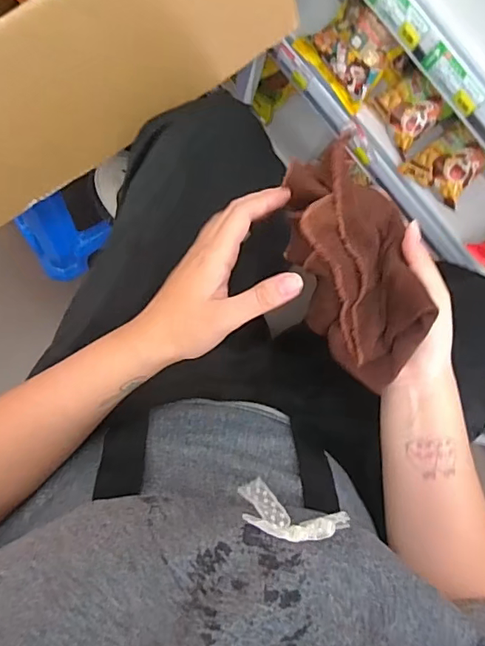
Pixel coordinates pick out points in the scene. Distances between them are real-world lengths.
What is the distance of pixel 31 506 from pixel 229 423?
0.545 ft

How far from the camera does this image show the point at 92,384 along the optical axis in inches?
14.02

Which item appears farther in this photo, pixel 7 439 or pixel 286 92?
pixel 286 92

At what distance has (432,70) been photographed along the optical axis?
21.89 inches

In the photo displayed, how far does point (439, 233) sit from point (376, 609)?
61.4cm

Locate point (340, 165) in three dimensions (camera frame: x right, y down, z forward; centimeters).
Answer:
(7.1, -11.5, 36.2)

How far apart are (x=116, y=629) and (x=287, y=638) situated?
0.085 meters

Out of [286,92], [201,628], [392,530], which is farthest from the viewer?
[286,92]

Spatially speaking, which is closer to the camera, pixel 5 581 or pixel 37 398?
pixel 5 581

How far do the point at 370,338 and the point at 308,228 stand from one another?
9.7 cm

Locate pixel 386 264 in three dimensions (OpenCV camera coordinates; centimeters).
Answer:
(10.9, -4.4, 37.7)

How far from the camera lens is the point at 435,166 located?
698 millimetres

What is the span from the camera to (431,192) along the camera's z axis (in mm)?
729

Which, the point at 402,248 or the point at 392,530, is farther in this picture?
the point at 392,530

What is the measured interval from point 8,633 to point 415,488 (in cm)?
29.9

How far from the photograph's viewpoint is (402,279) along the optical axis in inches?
14.15

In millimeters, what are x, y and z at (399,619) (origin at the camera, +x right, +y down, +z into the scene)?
(82, 155, 259)

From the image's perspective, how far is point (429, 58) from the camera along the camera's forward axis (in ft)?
1.803

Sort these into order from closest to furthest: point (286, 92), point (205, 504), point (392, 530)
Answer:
point (205, 504)
point (392, 530)
point (286, 92)

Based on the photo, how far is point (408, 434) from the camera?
1.284 ft

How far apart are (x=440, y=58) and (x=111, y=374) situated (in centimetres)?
48.4

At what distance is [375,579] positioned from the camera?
27.3 cm

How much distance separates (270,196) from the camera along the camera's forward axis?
0.377m
